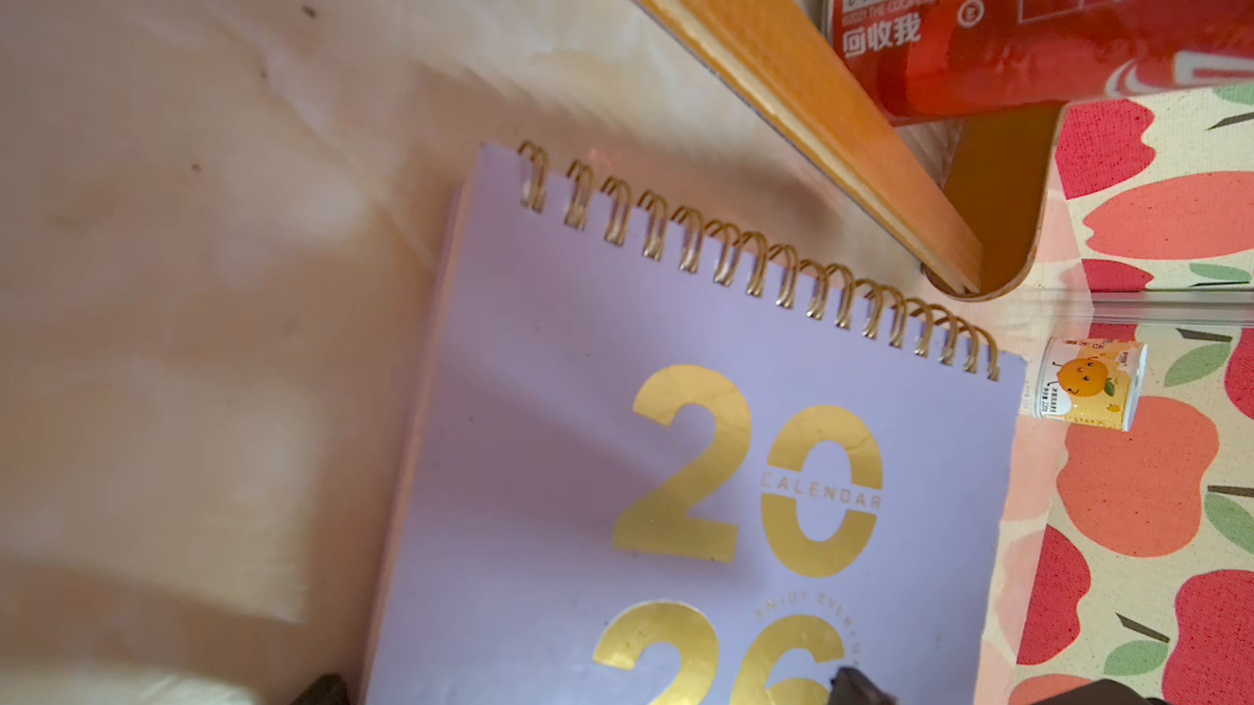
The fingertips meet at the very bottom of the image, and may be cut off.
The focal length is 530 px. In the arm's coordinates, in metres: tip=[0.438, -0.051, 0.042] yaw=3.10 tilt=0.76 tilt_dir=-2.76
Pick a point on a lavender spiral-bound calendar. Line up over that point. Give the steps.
Lavender spiral-bound calendar: pixel (702, 491)
Where the gripper would land: (550, 668)
Error right in the picture ~ 0.033 m
Error up in the picture ~ 0.029 m
Picture right, in the arm's axes = (cos(yaw), sin(yaw)) = (cos(3.10), sin(3.10)) = (-0.999, 0.042)
Picture up, in the arm's axes = (-sin(yaw), cos(yaw)) = (-0.042, -0.999)
Move = error right * picture right + error up * picture up = 0.033 * (-0.999, 0.042) + 0.029 * (-0.042, -0.999) = (-0.034, -0.028) m
Goal = tip + move = (0.438, -0.051) + (-0.034, -0.028) = (0.404, -0.079) m
Length of the move = sqrt((-0.034)**2 + (-0.028)**2) = 0.044 m
Lined up to begin with (within 0.02 m)? 0.044 >= 0.02, so no
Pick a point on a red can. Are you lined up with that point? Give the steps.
Red can: pixel (963, 25)
Where the gripper would land: (550, 668)
Error right in the picture ~ 0.114 m
Error up in the picture ~ 0.130 m
Picture right, in the arm's axes = (cos(yaw), sin(yaw)) = (cos(3.10), sin(3.10)) = (-0.999, 0.042)
Picture up, in the arm's axes = (-sin(yaw), cos(yaw)) = (-0.042, -0.999)
Move = error right * picture right + error up * picture up = 0.114 * (-0.999, 0.042) + 0.130 * (-0.042, -0.999) = (-0.119, -0.125) m
Goal = tip + move = (0.438, -0.051) + (-0.119, -0.125) = (0.319, -0.176) m
Length of the move = sqrt((-0.119)**2 + (-0.125)**2) = 0.173 m
Lined up (within 0.02 m)? 0.173 >= 0.02, so no
